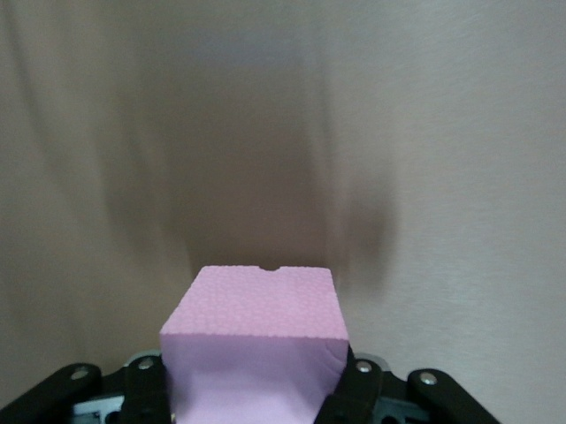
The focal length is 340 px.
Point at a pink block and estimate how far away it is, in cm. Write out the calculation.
Position in the image: (254, 339)
Endpoints: (161, 344), (348, 344)
Apparent span = 348 − 161 = 187 px
True span ≈ 6.0 cm
Distance = focal length × true span ÷ apparent span = 340 × 6.0 ÷ 187 = 10.9 cm
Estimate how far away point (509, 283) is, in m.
0.150
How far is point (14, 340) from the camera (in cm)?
21.2
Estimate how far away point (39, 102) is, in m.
0.178
